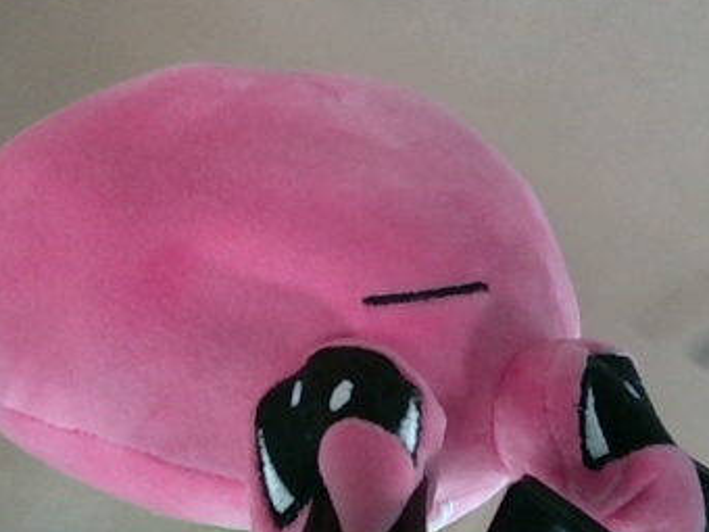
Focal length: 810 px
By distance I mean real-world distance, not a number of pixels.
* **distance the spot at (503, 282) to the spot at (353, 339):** 4 centimeters.
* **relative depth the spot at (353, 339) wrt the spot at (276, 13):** -35 centimeters.
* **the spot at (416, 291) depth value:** 19 centimeters.
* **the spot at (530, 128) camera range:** 65 centimeters.
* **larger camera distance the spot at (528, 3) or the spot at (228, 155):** The spot at (528, 3).
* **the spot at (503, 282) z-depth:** 19 centimeters.
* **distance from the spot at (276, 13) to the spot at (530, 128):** 23 centimeters.
